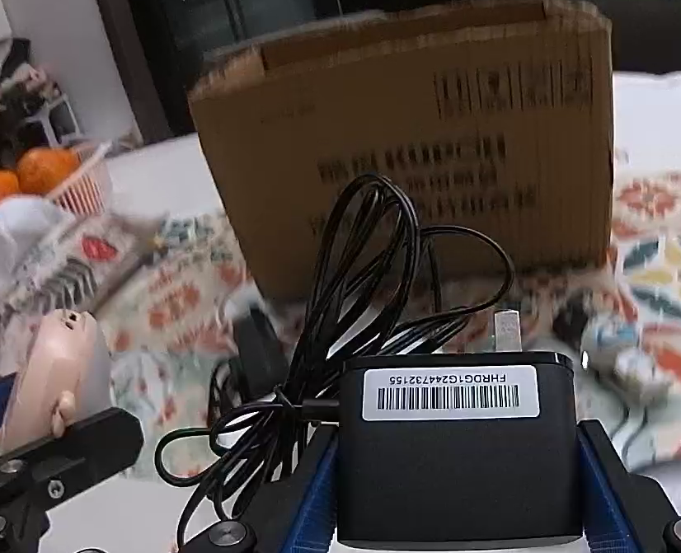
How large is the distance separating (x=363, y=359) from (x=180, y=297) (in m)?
0.322

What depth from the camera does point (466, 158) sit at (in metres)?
0.258

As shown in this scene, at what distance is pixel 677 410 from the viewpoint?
194 millimetres

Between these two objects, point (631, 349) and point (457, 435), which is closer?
point (457, 435)

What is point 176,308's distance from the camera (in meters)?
0.390

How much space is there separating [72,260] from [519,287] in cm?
36.8

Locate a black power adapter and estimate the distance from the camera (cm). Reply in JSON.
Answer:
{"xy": [457, 461], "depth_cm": 9.4}

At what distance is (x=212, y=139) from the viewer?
0.271m

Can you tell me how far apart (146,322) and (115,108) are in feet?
5.615

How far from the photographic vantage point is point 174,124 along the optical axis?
1.885 m

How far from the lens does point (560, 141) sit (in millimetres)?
243

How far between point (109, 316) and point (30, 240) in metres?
0.109

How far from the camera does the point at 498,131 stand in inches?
9.67

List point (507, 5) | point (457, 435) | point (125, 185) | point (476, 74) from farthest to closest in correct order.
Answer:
point (125, 185) > point (507, 5) > point (476, 74) > point (457, 435)

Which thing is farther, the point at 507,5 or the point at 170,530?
the point at 507,5

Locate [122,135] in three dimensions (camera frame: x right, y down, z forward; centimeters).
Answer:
(-88.8, -55.2, 184.1)

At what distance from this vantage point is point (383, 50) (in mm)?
230

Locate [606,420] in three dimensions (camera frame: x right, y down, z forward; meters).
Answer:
(0.121, 0.067, 0.204)
